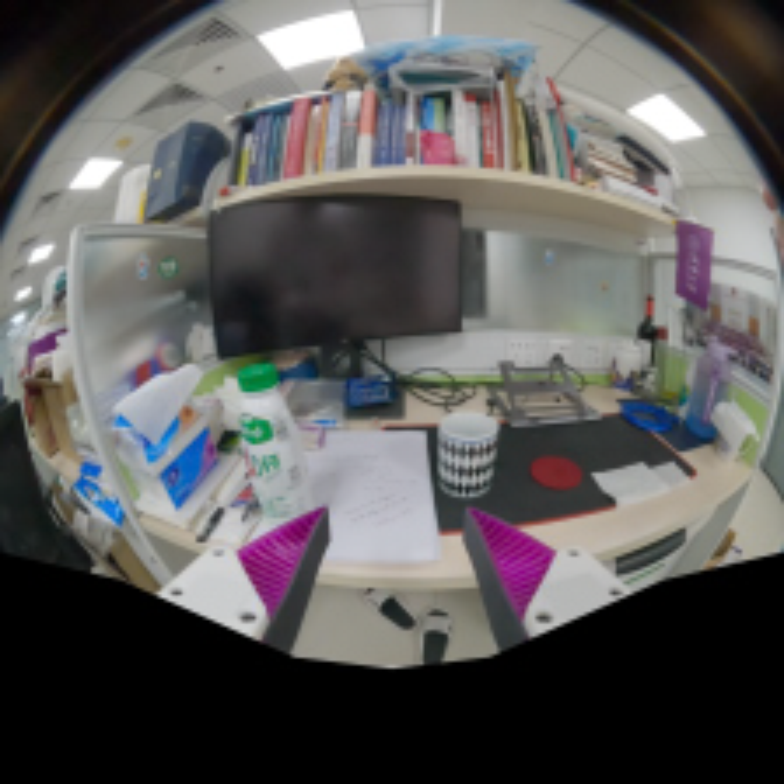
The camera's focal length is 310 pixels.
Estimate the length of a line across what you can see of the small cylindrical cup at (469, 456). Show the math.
Actual size ≈ 7.4 cm
Edge pixels: (439, 456), (495, 456)
Apparent size = 495 − 439 = 56 px
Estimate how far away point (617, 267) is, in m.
0.673
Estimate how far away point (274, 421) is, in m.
0.281
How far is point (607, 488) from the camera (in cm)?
35.6
